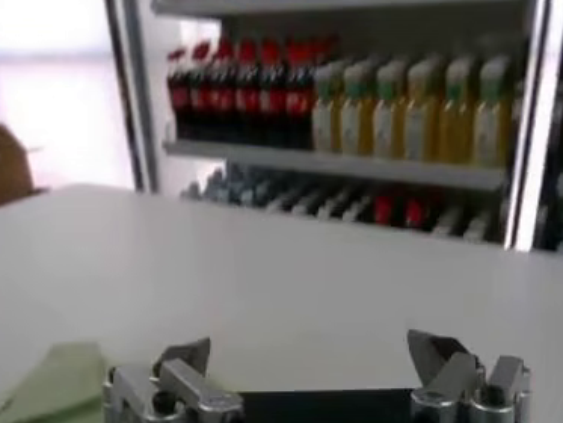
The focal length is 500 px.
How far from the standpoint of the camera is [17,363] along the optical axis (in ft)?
1.122

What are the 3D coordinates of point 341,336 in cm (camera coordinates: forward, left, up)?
(34.3, -4.2, -8.7)

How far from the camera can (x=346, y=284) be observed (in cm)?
39.9

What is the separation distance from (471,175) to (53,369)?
21.76 inches

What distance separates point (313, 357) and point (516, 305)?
15.8 centimetres

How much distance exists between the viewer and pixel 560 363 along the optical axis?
303mm

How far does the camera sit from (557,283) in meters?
0.379

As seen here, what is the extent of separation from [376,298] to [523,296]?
4.31 inches

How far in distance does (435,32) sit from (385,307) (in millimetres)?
595

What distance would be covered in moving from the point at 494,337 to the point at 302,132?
21.85 inches

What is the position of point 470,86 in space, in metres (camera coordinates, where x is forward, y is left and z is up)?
(0.685, -0.259, 0.170)

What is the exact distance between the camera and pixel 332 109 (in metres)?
0.770

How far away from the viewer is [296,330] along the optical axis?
353 mm

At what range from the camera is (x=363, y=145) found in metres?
0.753

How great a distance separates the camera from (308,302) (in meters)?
0.381

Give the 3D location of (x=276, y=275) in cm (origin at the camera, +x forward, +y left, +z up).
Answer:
(41.8, 0.3, -5.4)

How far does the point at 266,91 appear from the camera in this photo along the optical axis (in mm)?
834

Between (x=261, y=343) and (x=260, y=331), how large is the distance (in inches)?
0.53
